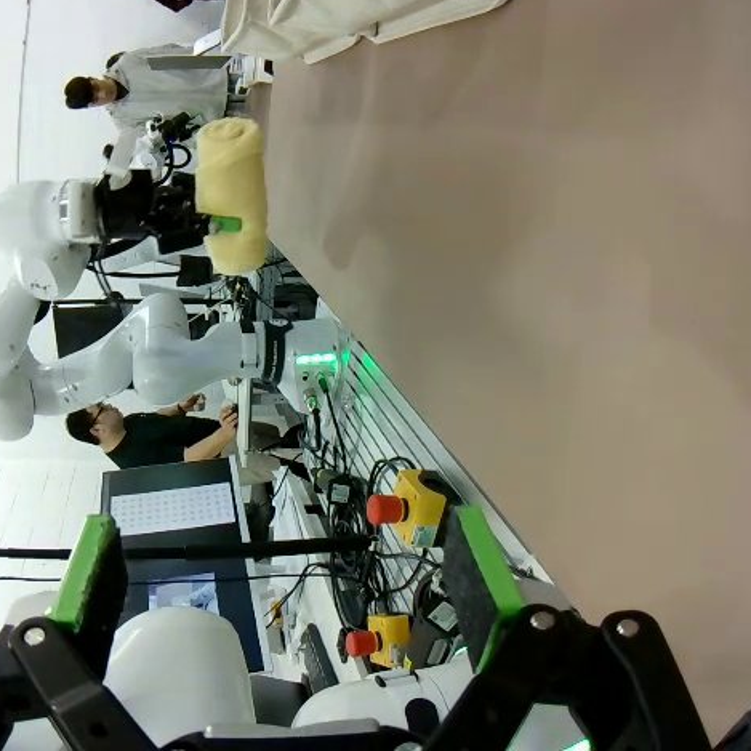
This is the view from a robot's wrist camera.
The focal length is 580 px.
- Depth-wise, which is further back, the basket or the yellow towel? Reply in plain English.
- That would be the yellow towel.
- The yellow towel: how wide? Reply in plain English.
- Roughly 8.7 centimeters.
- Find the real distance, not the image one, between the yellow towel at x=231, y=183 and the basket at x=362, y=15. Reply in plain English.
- The distance is about 29.9 centimeters.
